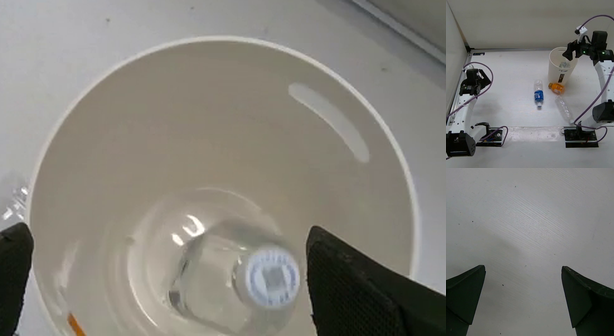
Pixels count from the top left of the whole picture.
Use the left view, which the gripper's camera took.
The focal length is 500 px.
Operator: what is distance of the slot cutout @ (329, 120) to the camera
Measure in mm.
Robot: 312mm
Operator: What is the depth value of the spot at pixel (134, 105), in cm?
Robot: 29.3cm
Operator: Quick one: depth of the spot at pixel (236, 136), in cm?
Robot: 34.5cm
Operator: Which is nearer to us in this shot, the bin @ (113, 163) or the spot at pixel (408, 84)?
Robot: the bin @ (113, 163)
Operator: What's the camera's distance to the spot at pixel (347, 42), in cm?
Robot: 55.3cm
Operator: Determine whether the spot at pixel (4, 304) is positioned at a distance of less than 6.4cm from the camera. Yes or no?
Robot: no
